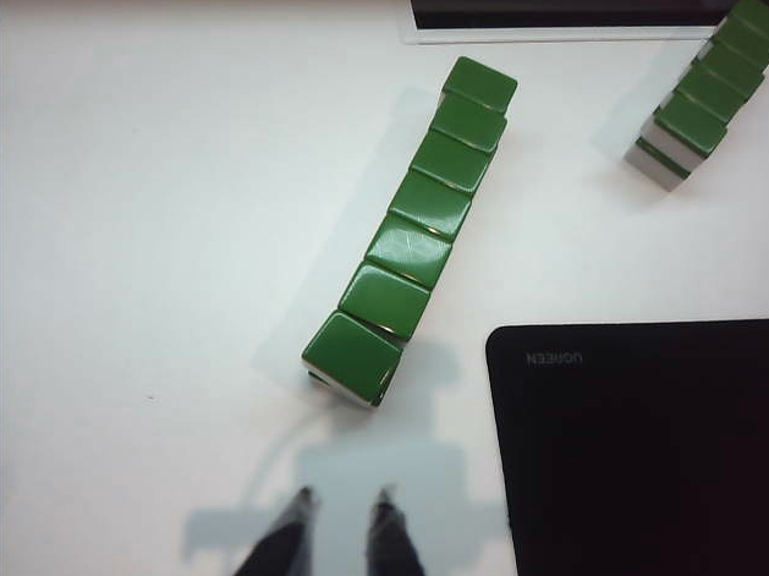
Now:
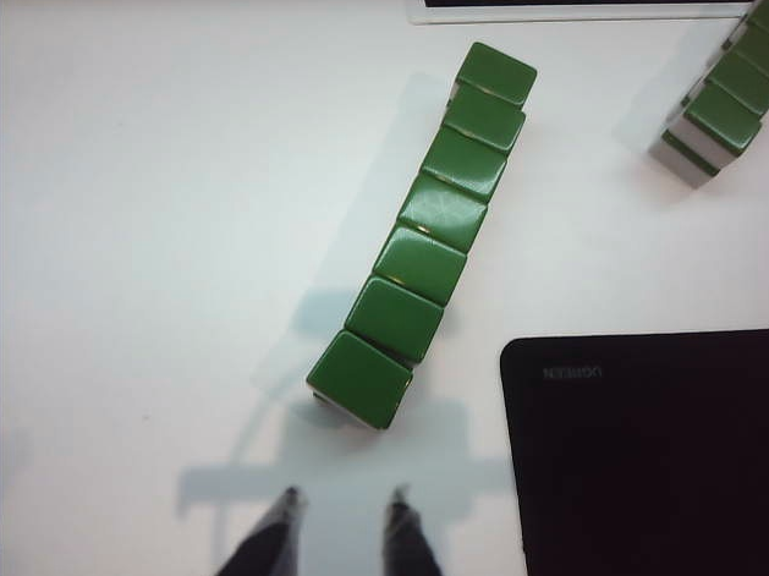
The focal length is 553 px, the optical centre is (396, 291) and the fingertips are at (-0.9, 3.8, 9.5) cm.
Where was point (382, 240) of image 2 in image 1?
[373, 230]
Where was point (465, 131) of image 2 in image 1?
[451, 134]
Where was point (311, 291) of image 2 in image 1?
[307, 281]
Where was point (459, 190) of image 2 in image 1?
[444, 186]
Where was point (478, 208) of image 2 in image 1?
[463, 203]
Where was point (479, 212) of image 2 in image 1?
[464, 207]
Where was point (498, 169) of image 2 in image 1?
[481, 169]
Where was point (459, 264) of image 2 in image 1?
[444, 253]
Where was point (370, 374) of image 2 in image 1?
[362, 351]
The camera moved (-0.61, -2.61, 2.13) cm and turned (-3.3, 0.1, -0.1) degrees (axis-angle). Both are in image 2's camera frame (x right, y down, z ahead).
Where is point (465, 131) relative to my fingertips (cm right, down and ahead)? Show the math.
Same point in image 1: (451, 134)
Lens distortion: small
Corrected for the turn = (451, 134) rotated by (3.3, -0.1, 0.1) degrees = (451, 99)
Parallax in y = 99 − 131 = -32 px
Pixels from centre = 99 − 291 = -192 px
Depth = (focal length × move down − pixels from centre × move ahead) / parallax = (553 × (-2.61) − (-192) × 2.13) / (-32) = (-1443.33 − (-408.96)) / (-32) = -1034.37 / (-32) = 32.3 cm
Right of the camera = (x − centre x) × depth / focal length = (465 − 396) × 32.3 / 553 = 4.0 cm
Down from the camera = (y − centre y) × depth / focal length = (131 − 291) × 32.3 / 553 = -9.3 cm
From the fingertips = (right, down, depth) − fingertips = (4.0, -9.3, 32.3) − (-0.9, 3.8, 9.5) = (4.9, -13.1, 22.8) cm
Between the fingers? no
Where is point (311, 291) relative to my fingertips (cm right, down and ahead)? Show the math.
Same point in image 1: (307, 281)
Lens distortion: small
Corrected for the turn = (307, 281) rotated by (3.3, -0.1, 0.1) degrees = (306, 249)
Parallax in y = 249 − 291 = -42 px
Pixels from centre = 249 − 291 = -42 px
Depth = (focal length × move down − pixels from centre × move ahead) / parallax = (553 × (-2.61) − (-42) × 2.13) / (-42) = (-1443.33 − (-89.46)) / (-42) = -1353.87 / (-42) = 32.2 cm
Right of the camera = (x − centre x) × depth / focal length = (311 − 396) × 32.2 / 553 = -4.9 cm
Down from the camera = (y − centre y) × depth / focal length = (291 − 291) × 32.2 / 553 = 0.0 cm
From the fingertips = (right, down, depth) − fingertips = (-4.9, 0.0, 32.2) − (-0.9, 3.8, 9.5) = (-4.0, -3.8, 22.7) cm
Between the fingers? no
